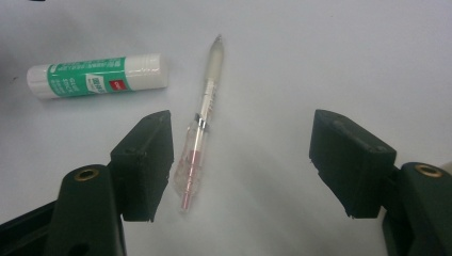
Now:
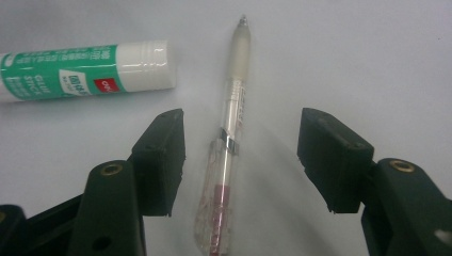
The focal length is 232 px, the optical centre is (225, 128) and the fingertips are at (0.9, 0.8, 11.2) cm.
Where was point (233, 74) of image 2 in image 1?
[209, 76]
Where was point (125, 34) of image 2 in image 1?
[131, 49]
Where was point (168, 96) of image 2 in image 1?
[162, 93]
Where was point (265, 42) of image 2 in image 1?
[235, 53]
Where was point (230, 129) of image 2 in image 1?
[202, 114]
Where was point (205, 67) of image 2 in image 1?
[189, 72]
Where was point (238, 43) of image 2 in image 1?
[213, 54]
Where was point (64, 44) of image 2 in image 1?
[87, 57]
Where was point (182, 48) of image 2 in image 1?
[173, 59]
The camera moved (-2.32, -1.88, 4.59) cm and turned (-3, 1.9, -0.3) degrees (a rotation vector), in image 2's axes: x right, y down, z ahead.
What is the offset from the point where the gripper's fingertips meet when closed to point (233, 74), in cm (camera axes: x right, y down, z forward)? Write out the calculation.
Same point in image 1: (209, 76)
Lens distortion: small
Corrected for the turn = (209, 76) rotated by (3, -1.9, 0.3) degrees = (201, 63)
Parallax in x = 201 - 233 = -32 px
Pixels from centre = 201 - 225 = -24 px
Depth = (focal length * move right - pixels from centre * move ahead) / parallax = (232 * (-2.32) - (-24) * 4.59) / (-32) = (-538.24 - (-110.16)) / (-32) = -428.08 / (-32) = 13.4 cm
Right of the camera = (x - centre x) * depth / focal length = (233 - 225) * 13.4 / 232 = 0.5 cm
Down from the camera = (y - centre y) * depth / focal length = (74 - 128) * 13.4 / 232 = -3.1 cm
From the fingertips = (right, down, depth) - fingertips = (0.5, -3.1, 13.4) - (0.9, 0.8, 11.2) = (-0.4, -3.9, 2.2) cm
Is that point where the fingertips would close? no
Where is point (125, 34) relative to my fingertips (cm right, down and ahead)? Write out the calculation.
Same point in image 1: (131, 49)
Lens distortion: small
Corrected for the turn = (131, 49) rotated by (3, -1.9, 0.3) degrees = (120, 33)
Parallax in x = 120 - 125 = -5 px, too small to triangulate
Estimated depth: about 15.2 cm
Right of the camera = (x - centre x) * depth / focal length = (125 - 225) * 15.2 / 232 = -6.6 cm
Down from the camera = (y - centre y) * depth / focal length = (34 - 128) * 15.2 / 232 = -6.2 cm
From the fingertips = (right, down, depth) - fingertips = (-6.6, -6.2, 15.2) - (0.9, 0.8, 11.2) = (-7.5, -7.0, 4.0) cm
Is that point where the fingertips would close? no
